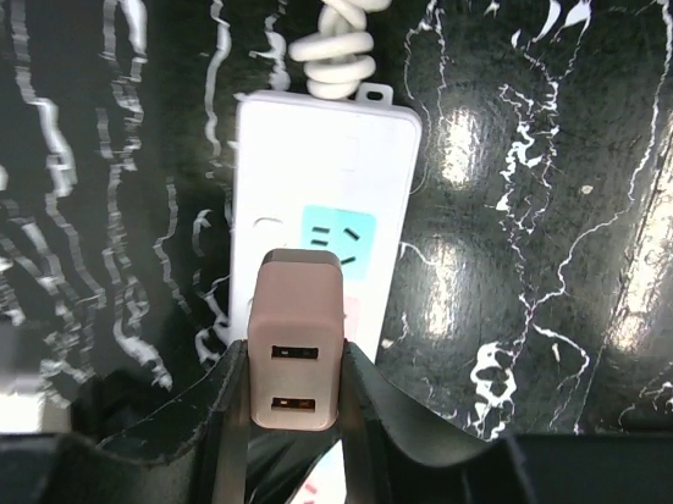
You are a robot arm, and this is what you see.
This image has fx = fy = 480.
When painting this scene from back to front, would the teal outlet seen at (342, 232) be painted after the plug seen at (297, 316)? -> no
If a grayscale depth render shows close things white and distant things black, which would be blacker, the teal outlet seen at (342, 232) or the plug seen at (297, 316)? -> the teal outlet
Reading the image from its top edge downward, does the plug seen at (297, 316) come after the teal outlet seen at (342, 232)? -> yes
